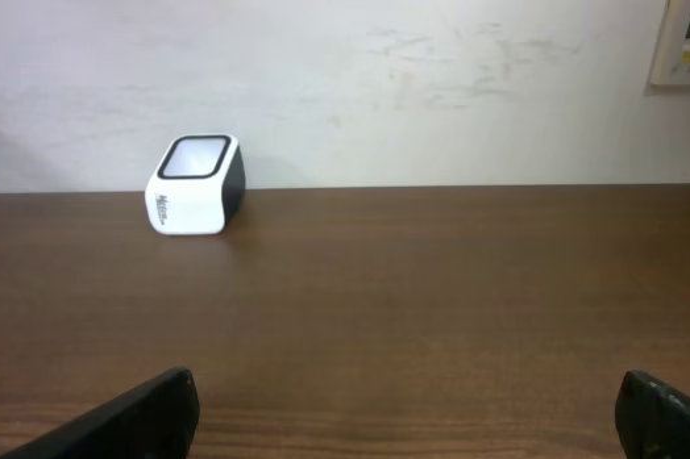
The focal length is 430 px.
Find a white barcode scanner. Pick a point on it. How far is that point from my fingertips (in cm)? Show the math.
Where the fingertips would meet: at (403, 391), depth ≈ 9.5 cm
White barcode scanner: at (195, 184), depth ≈ 49.2 cm
Ahead = object depth − fingertip depth = 49.2 − 9.5 = 39.7 cm
Right of the fingertips ≈ -24.1 cm
Down from the fingertips ≈ -9.3 cm
Total distance = √(ahead² + right² + down²) = √(39.7² + (-24.1)² + (-9.3)²) = 47.4 cm
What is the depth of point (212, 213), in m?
0.500
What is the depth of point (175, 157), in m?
0.528
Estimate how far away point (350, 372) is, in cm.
32.0
